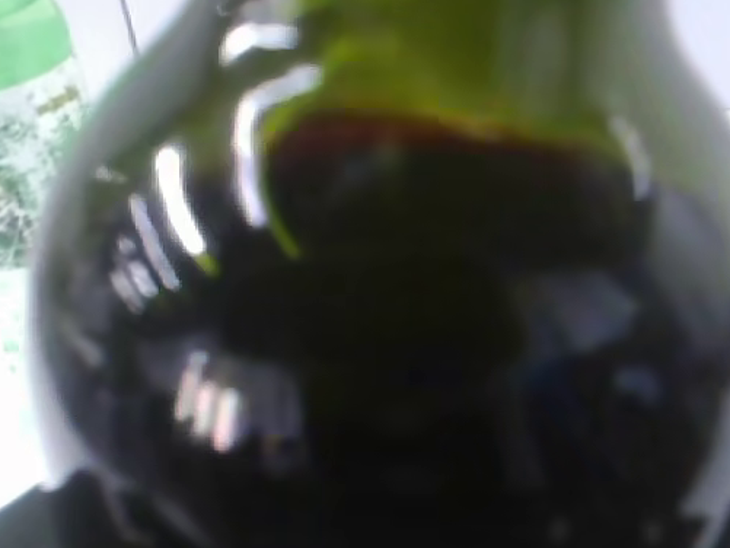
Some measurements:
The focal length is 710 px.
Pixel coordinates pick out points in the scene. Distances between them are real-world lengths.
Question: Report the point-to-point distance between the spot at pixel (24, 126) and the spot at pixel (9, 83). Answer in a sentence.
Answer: My estimate is 0.014 metres.

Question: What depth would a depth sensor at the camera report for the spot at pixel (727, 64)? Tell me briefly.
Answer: 0.500 metres from the camera.

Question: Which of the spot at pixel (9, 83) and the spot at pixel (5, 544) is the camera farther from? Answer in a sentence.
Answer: I think the spot at pixel (9, 83).

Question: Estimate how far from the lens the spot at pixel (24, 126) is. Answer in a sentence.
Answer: That's 0.230 metres.

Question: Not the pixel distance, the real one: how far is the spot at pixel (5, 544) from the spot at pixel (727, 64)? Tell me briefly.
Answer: About 0.542 metres.

